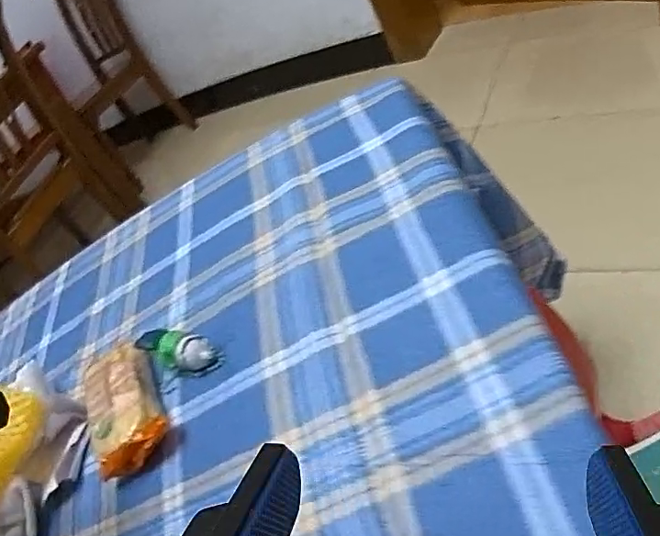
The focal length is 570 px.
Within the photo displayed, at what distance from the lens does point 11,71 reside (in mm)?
1295

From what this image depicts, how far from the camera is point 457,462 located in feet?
0.611

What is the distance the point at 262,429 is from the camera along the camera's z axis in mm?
244

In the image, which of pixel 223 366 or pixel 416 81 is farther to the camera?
pixel 416 81

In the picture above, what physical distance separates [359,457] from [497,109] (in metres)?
1.322

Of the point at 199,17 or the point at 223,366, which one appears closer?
the point at 223,366

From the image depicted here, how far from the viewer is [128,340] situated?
1.165 ft

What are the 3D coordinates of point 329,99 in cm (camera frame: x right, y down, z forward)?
(-1.8, -56.8, 187.3)

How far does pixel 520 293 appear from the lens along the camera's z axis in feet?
0.743

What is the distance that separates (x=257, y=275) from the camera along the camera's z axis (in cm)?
32.6

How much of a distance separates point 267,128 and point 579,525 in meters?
1.906

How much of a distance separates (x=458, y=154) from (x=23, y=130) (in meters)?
1.448

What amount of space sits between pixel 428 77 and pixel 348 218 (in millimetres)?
1482

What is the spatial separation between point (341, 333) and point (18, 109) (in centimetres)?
157.2

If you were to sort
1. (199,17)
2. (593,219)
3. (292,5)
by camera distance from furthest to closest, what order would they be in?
(199,17), (292,5), (593,219)

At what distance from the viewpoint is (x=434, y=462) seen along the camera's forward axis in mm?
191

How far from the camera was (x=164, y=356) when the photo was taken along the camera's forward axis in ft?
0.954

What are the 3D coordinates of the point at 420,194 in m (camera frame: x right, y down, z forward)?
(0.049, -0.040, 0.306)

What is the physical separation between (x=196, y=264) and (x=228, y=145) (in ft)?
5.678

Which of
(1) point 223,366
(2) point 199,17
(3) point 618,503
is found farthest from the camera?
(2) point 199,17

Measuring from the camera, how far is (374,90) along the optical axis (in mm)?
436

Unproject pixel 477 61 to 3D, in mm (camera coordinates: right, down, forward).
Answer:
(428, -640, 1618)

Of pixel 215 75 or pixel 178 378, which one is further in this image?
pixel 215 75
